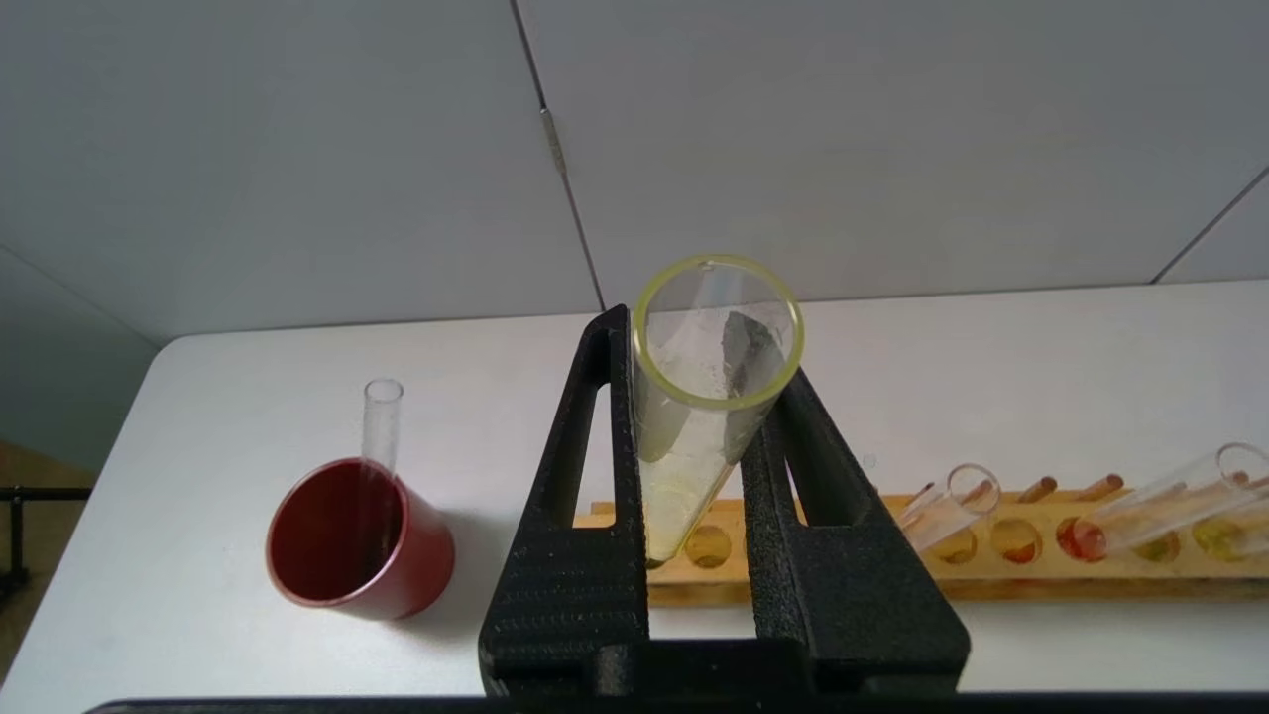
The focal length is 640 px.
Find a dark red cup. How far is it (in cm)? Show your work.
Position in the image: (319, 529)
Endpoints: (278, 506), (443, 589)
Span in pixels = √((443 - 278)² + (589 - 506)²) = 185 px
Real span ≈ 11.1 cm
Distance = focal length × real span / span in pixels = 640 × 11.1 / 185 = 38.4 cm
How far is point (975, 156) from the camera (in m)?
0.361
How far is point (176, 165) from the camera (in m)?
0.379
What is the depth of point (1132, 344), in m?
0.445
